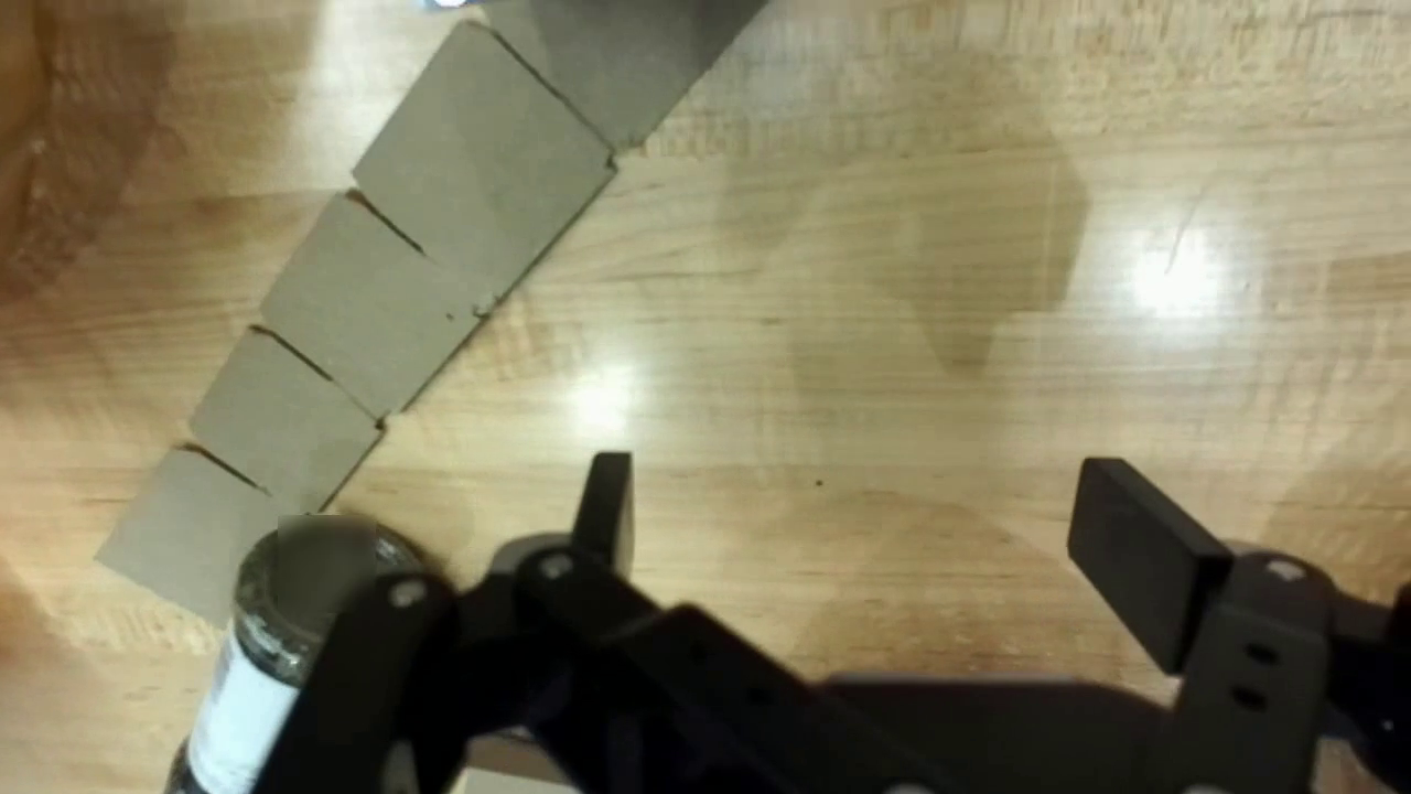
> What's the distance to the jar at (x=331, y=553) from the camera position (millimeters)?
Roughly 224 mm from the viewpoint.
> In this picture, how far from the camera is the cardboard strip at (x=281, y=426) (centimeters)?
22.8 cm or so.
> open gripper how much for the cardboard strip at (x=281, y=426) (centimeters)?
4.4 cm, roughly.
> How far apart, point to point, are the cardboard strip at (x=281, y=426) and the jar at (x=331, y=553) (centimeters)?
Approximately 3.9 cm.
